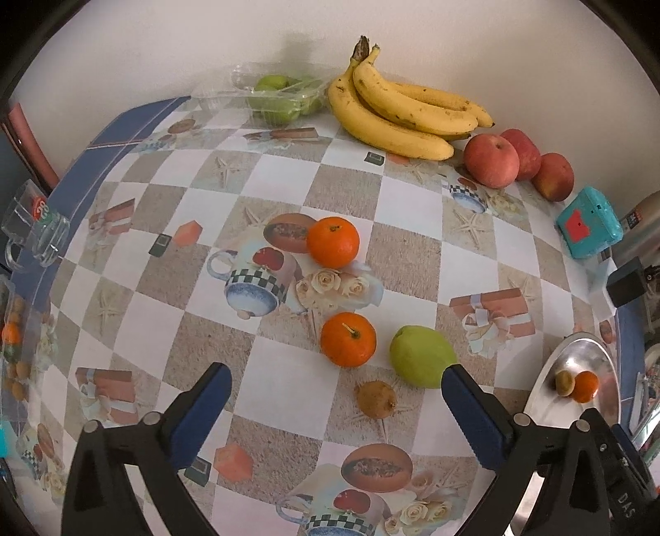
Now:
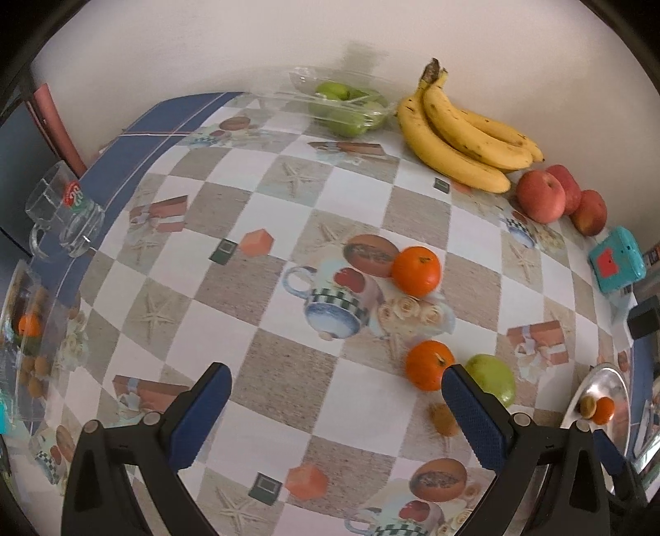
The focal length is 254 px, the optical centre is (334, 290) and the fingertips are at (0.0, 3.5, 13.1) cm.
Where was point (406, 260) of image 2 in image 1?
[317, 231]
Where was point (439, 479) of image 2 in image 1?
[377, 467]
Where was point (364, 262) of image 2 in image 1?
[283, 240]
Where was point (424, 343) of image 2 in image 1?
[338, 315]
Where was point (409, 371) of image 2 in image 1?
[322, 345]
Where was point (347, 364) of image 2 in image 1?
[264, 342]
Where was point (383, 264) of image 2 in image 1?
[303, 240]
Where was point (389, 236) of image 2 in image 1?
[311, 212]
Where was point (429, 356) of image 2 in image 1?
[340, 327]
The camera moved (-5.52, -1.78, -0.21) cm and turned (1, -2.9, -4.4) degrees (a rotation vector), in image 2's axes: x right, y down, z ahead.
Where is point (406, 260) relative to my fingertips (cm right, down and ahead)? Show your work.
Same point in image 1: (317, 231)
Lens distortion: small
Corrected for the turn = (317, 231) rotated by (-1, 2.9, 4.4) degrees = (334, 235)
Parallax in x = 334 - 406 = -72 px
Pixels from centre = 334 - 334 = 0 px
Depth = (focal length × move right - pixels from centre × move ahead) / parallax = (254 × (-5.52) - 0 × (-0.21)) / (-72) = (-1402.08 - 0) / (-72) = -1402.08 / (-72) = 19.5 cm
Right of the camera ≈ 5.7 cm
Down from the camera ≈ -2.4 cm
Offset = (right, down, depth) - fingertips = (5.7, -2.4, 19.5) - (0.0, 3.5, 13.1) = (5.7, -5.9, 6.4) cm
Between the fingers? no
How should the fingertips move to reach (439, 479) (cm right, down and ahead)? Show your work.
Same point in image 1: (377, 467)
Lens distortion: too large to triangulate
Depth by eye ≈ 14.8 cm
Right of the camera ≈ 8.4 cm
Down from the camera ≈ 15.2 cm
Offset = (right, down, depth) - fingertips = (8.4, 15.2, 14.8) - (0.0, 3.5, 13.1) = (8.4, 11.7, 1.7) cm
Between the fingers? no
